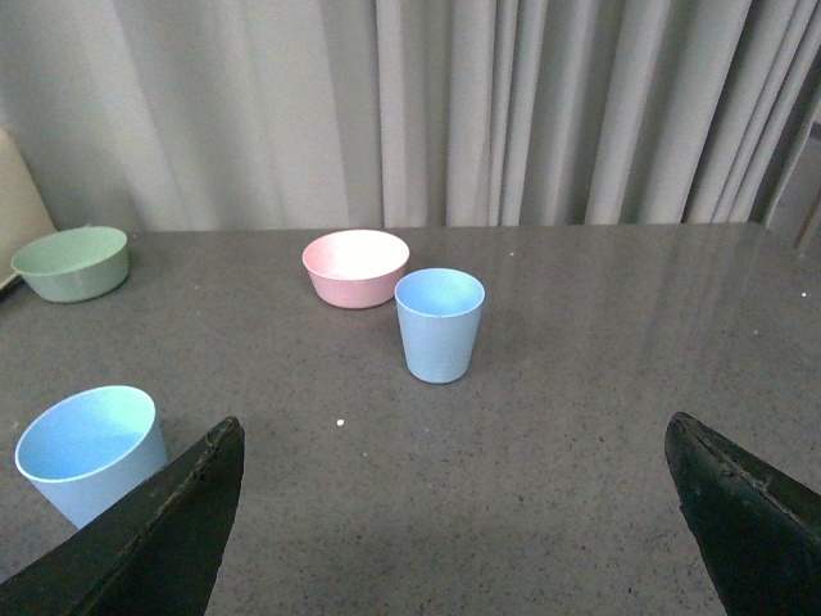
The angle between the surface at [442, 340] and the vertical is 7 deg.
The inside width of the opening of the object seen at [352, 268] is 116 millimetres.
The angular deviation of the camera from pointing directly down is 57 deg.
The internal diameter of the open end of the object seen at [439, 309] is 71 millimetres.
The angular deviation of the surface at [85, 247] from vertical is 50 deg.
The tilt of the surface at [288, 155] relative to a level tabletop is 84 deg.
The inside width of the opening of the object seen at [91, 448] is 71 millimetres.
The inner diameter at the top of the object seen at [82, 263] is 112 millimetres.
